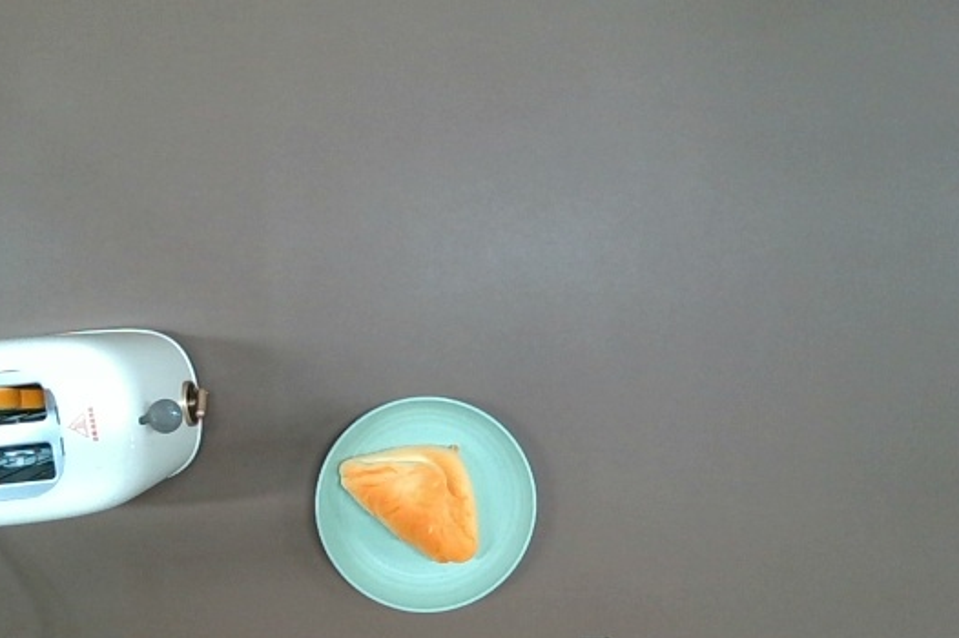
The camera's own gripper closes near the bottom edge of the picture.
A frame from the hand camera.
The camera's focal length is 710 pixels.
1. Is the gripper going to be short of the toaster seen at (15, 425) even after moving 20 cm in the direction it points? Return a boolean.
true
2. Determine whether the toaster seen at (15, 425) is positioned to the right of the gripper in the frame. Return a boolean.
false
